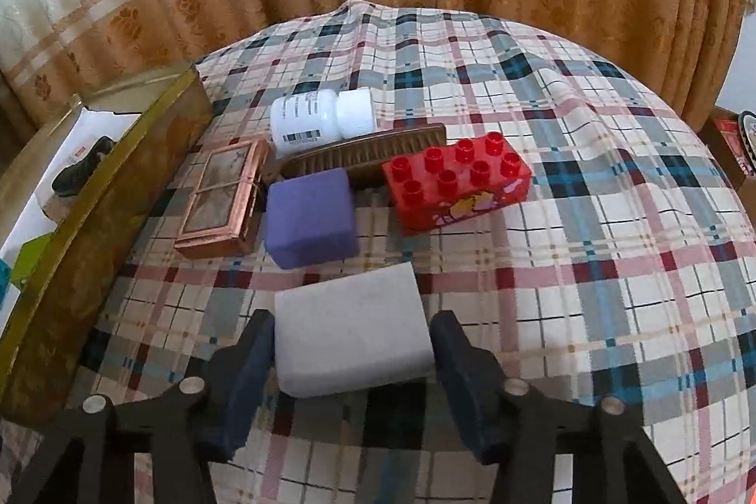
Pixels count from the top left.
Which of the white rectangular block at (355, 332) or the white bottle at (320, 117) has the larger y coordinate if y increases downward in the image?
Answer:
the white rectangular block
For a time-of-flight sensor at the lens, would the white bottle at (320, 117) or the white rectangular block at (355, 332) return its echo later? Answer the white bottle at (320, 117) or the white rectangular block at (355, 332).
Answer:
the white bottle
